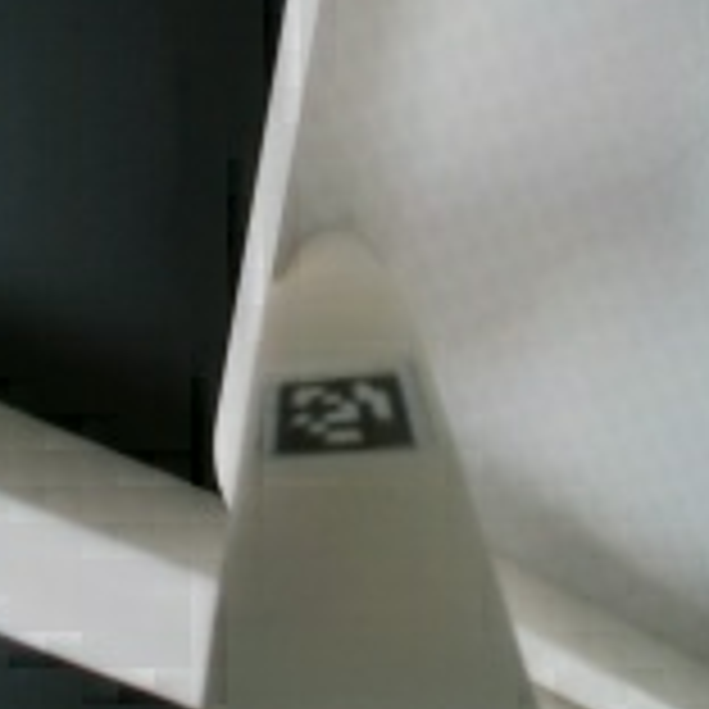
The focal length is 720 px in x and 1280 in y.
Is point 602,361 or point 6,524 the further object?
point 602,361

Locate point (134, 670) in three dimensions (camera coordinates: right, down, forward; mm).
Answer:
(-55, 44, 173)

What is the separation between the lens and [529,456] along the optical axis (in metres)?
0.202

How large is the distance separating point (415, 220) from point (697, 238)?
2.91 inches

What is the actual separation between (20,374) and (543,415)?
143mm

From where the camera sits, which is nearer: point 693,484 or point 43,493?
point 43,493

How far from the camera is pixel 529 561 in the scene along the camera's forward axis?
0.206m

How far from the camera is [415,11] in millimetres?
182

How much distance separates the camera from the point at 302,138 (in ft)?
0.606

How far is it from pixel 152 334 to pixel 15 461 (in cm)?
3.9

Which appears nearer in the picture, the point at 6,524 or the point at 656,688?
the point at 6,524

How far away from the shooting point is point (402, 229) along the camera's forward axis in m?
0.190

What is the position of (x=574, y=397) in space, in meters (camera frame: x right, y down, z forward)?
(0.060, 0.007, 0.200)

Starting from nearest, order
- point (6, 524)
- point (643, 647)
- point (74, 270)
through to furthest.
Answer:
point (6, 524), point (74, 270), point (643, 647)

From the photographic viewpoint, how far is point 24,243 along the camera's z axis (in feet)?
0.608

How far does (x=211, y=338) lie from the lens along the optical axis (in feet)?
0.633

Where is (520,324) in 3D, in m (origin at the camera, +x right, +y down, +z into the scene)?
(0.044, -0.004, 0.196)

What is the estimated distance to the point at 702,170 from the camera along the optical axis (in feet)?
0.635

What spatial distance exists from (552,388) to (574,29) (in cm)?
5.3

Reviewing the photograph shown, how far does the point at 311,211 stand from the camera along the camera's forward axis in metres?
0.188

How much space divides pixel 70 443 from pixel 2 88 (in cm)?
5.4

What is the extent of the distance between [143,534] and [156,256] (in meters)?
0.042

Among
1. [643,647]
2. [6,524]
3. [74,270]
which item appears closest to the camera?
[6,524]
